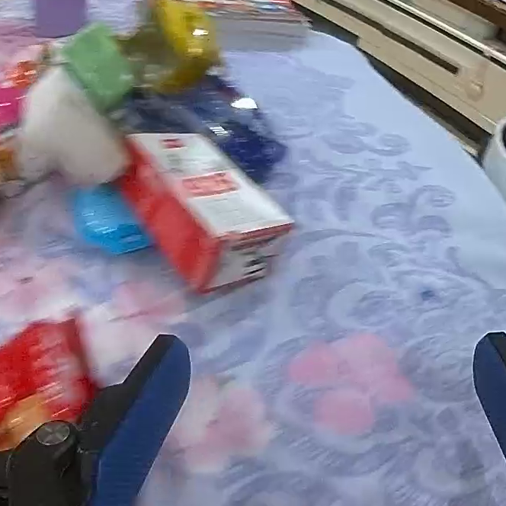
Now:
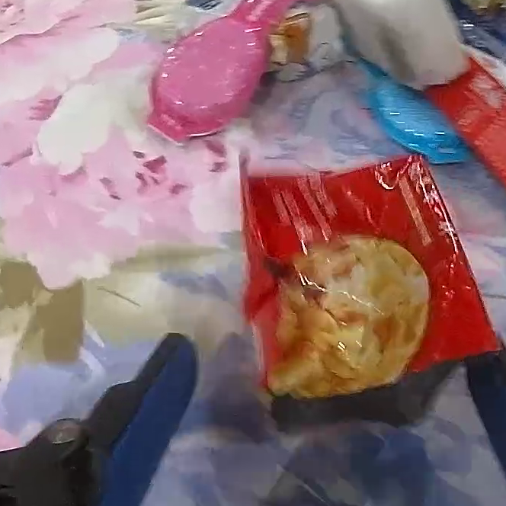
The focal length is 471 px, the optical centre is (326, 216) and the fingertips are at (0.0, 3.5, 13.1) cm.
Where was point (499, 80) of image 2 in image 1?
[173, 162]
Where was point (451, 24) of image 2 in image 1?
[105, 127]
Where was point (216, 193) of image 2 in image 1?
out of view
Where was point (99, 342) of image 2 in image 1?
out of view
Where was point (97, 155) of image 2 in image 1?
out of view
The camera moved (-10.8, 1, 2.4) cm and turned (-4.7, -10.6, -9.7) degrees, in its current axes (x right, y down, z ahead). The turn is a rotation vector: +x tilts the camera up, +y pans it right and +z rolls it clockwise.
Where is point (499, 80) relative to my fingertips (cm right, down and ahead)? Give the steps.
Same point in image 1: (173, 162)
Lens distortion: too large to triangulate
Depth by eye ≈ 18.9 cm
Right of the camera ≈ 7.5 cm
Down from the camera ≈ -5.9 cm
From the fingertips = (right, down, depth) − fingertips = (7.5, -5.9, 18.9) − (0.0, 3.5, 13.1) = (7.5, -9.4, 5.8) cm
Between the fingers? no
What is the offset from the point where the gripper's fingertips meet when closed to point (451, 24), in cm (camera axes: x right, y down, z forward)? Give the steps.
Same point in image 1: (105, 127)
Lens distortion: too large to triangulate
Depth by eye ≈ 17.9 cm
Right of the camera ≈ 5.2 cm
Down from the camera ≈ -8.0 cm
From the fingertips = (right, down, depth) − fingertips = (5.2, -8.0, 17.9) − (0.0, 3.5, 13.1) = (5.2, -11.5, 4.8) cm
Between the fingers? no
